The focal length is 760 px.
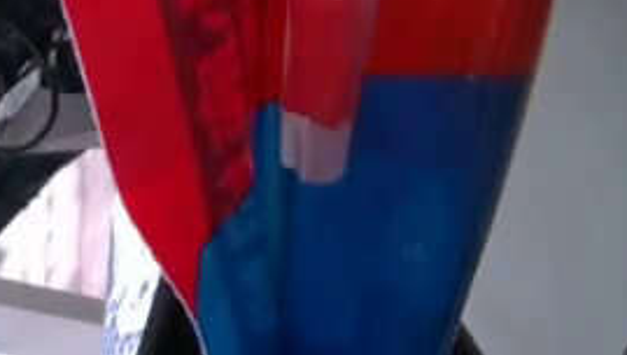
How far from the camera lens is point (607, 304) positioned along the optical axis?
1.32m

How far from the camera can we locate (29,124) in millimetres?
567

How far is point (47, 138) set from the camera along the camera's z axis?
22.20 inches

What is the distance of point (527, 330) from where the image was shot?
1.39 m

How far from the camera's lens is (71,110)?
0.56m

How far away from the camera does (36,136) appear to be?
55.8 centimetres

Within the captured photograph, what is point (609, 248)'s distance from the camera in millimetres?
1328

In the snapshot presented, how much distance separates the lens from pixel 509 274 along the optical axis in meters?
1.39
